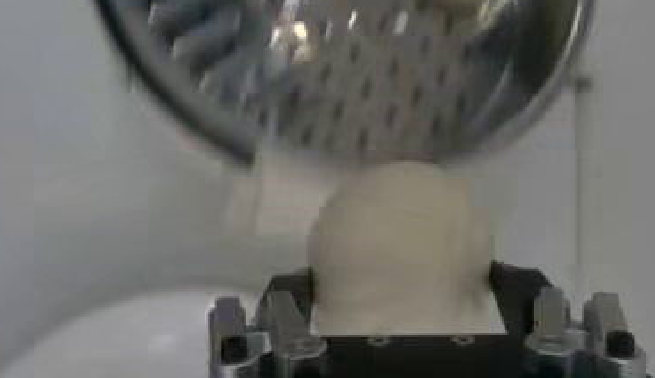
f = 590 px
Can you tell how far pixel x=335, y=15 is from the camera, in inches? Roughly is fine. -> 14
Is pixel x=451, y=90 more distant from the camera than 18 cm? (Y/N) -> Y.
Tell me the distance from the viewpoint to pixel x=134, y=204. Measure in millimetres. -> 457
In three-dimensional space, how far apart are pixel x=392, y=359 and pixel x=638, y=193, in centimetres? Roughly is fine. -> 48
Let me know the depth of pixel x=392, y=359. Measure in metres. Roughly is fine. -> 0.16
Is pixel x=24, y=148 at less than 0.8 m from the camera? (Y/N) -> Y.
